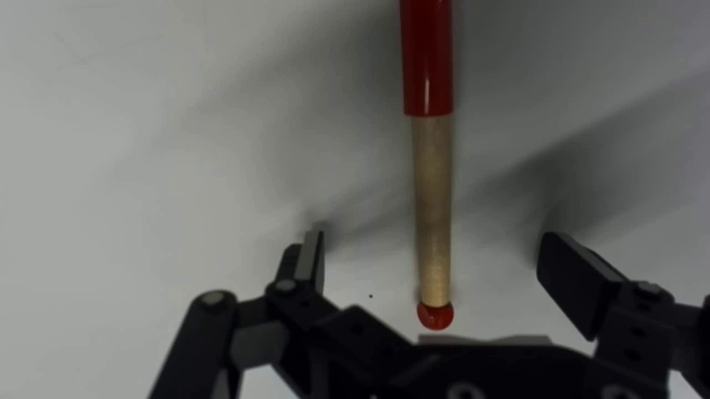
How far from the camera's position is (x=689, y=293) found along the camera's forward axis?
16.0 cm

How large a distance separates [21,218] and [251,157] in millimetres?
103

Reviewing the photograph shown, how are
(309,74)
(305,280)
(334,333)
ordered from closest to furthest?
(334,333), (305,280), (309,74)

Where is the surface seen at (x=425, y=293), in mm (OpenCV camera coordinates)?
(28, 37, 162)

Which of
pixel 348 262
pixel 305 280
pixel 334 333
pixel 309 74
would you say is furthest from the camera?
pixel 348 262

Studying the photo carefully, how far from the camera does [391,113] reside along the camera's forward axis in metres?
0.146

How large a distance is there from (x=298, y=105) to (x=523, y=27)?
0.080m

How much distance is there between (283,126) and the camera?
15.0 centimetres

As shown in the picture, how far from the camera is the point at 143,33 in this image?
143 mm

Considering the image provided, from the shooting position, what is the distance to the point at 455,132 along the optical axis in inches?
5.78

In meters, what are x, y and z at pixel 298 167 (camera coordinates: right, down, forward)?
(-0.021, -0.012, 0.155)

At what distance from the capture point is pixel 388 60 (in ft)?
0.461

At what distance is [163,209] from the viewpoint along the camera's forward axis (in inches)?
6.45

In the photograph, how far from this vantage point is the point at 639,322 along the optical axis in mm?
95

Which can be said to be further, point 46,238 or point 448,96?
point 46,238

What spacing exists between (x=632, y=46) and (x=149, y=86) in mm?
167

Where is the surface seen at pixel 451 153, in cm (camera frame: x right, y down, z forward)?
(3.6, -1.7, 14.9)

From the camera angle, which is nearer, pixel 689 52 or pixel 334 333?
pixel 334 333

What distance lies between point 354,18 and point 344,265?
0.306 ft

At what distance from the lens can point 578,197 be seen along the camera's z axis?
0.151 meters

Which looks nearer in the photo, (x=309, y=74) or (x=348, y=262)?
(x=309, y=74)

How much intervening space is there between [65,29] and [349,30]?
3.96 inches

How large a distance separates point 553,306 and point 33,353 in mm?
235
